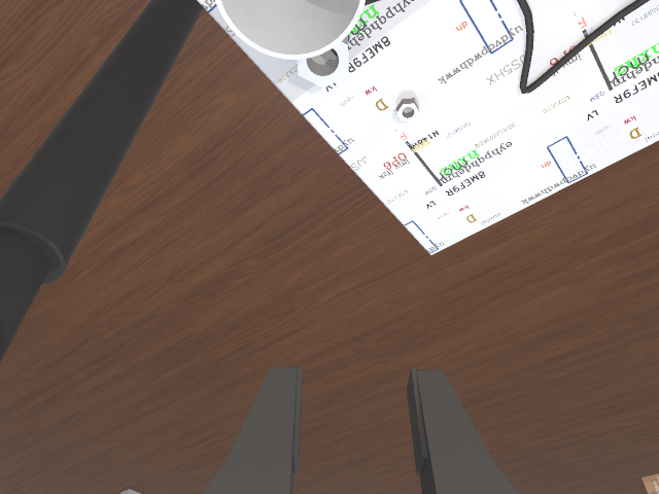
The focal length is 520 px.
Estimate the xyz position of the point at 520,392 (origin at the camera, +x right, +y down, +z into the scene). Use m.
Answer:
(0.857, 0.654, 2.351)

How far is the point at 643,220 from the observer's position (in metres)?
1.652

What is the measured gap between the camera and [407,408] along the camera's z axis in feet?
8.056

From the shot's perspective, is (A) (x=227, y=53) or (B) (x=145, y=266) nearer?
(A) (x=227, y=53)

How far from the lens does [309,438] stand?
8.785 ft

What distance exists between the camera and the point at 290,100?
0.438 metres

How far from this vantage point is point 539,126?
45.1 centimetres

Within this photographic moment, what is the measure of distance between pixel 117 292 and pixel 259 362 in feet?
2.135

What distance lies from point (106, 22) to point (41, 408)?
1994mm

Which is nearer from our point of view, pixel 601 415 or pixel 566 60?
pixel 566 60

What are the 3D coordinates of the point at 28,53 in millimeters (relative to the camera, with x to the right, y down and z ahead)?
(-751, -484, 1306)

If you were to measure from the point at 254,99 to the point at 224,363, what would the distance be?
1248 mm

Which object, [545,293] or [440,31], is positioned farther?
[545,293]

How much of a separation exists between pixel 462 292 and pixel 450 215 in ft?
4.710

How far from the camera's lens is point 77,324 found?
80.90 inches

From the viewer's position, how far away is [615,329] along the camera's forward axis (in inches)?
80.01

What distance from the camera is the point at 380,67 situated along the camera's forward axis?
16.43 inches
